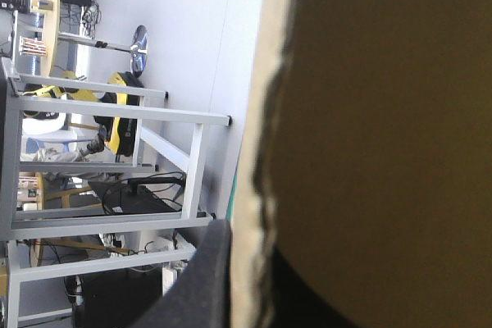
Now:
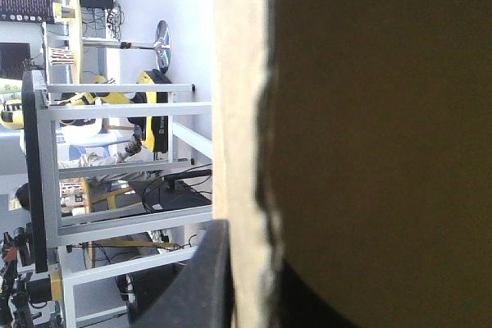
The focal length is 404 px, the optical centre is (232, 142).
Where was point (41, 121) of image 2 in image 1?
[9, 109]
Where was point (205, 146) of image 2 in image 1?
[172, 153]
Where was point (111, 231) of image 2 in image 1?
[66, 229]
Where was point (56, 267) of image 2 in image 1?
[4, 262]
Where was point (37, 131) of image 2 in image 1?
[4, 119]
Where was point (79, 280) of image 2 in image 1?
[28, 277]
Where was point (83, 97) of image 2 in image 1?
[50, 91]
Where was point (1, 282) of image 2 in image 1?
out of view
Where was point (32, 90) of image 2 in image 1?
[4, 77]
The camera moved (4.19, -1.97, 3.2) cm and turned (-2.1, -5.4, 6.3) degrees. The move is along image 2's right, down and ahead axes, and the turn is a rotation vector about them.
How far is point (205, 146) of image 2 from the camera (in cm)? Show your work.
Match in image 1: (172, 153)
Lens distortion: small
Without the rotation = (172, 153) rotated by (2.1, 5.4, -6.3) degrees = (211, 143)
Parallax in x = 211 − 205 = 6 px, too small to triangulate
Depth ≈ 267.2 cm
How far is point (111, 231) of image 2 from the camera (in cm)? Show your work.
Match in image 1: (66, 229)
Lens distortion: small
Without the rotation = (66, 229) rotated by (2.1, 5.4, -6.3) degrees = (119, 226)
Parallax in x = 119 − 111 = 8 px, too small to triangulate
Depth ≈ 203.7 cm
